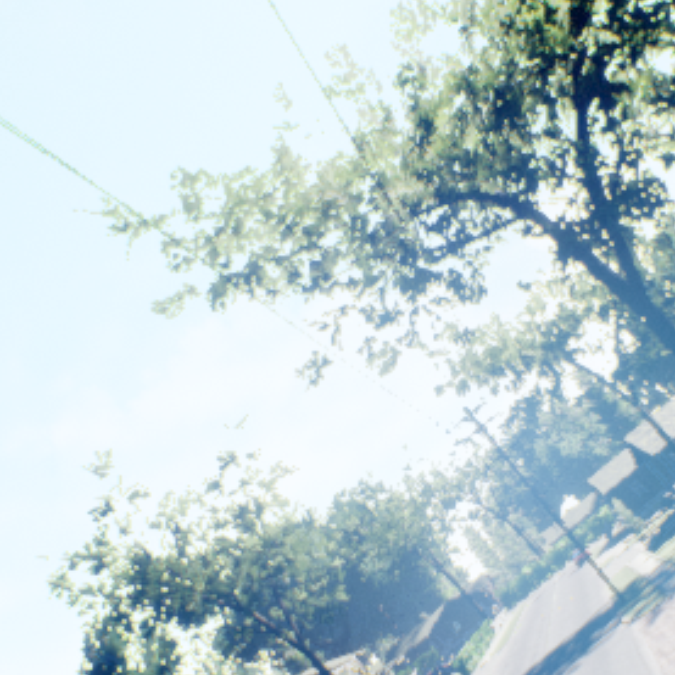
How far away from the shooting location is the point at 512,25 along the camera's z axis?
12.9 m

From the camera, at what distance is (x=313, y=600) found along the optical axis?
48358 mm

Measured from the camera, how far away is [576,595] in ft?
176

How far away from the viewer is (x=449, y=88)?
1843 centimetres

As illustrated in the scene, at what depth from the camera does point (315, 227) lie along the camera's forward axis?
2100cm

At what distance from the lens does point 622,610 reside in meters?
31.9

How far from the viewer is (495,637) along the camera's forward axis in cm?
7398

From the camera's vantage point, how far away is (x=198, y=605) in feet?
142

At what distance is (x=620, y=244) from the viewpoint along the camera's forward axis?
1700cm
